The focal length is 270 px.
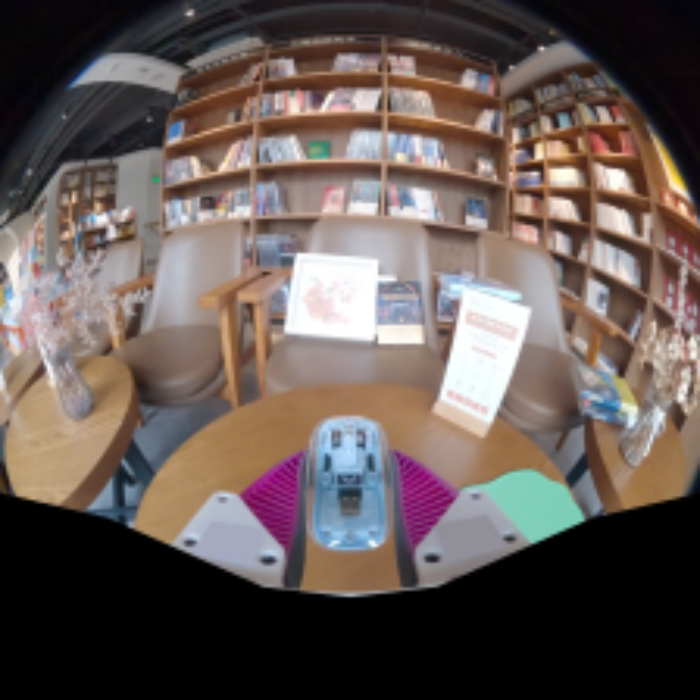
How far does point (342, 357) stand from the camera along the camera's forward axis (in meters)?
0.798

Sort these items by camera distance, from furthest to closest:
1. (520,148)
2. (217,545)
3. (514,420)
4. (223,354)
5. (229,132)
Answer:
(520,148), (229,132), (223,354), (514,420), (217,545)

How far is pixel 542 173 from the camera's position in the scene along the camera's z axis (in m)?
2.092

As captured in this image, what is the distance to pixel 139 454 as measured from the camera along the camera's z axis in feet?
1.562

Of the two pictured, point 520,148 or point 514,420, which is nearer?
point 514,420

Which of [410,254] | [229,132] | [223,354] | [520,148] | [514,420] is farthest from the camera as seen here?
[520,148]

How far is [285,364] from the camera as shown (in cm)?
75.4

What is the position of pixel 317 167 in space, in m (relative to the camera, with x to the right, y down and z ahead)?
(-0.234, -1.281, 1.610)

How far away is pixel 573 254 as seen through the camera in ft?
6.594

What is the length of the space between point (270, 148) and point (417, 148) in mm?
974

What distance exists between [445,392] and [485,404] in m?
0.076

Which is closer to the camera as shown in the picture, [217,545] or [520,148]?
[217,545]

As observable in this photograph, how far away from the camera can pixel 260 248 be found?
1819 mm

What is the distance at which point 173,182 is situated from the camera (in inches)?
58.23

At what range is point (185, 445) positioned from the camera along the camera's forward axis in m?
0.343

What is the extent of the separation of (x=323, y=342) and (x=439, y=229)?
1.577 m

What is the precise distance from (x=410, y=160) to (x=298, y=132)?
89.2cm

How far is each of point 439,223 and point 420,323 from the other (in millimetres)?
1132

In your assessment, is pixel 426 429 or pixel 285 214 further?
pixel 285 214

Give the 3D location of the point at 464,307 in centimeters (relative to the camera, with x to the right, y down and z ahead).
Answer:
(16.5, -6.0, 37.0)

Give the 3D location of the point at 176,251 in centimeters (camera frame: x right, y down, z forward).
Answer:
(-74.3, -41.6, 94.1)

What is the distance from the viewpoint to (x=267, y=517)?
8.6 cm

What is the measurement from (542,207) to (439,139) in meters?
1.788
